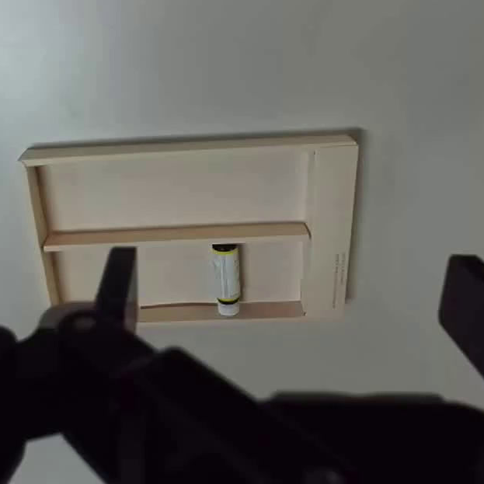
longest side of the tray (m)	0.287
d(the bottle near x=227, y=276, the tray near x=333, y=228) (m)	0.107
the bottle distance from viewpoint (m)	0.532
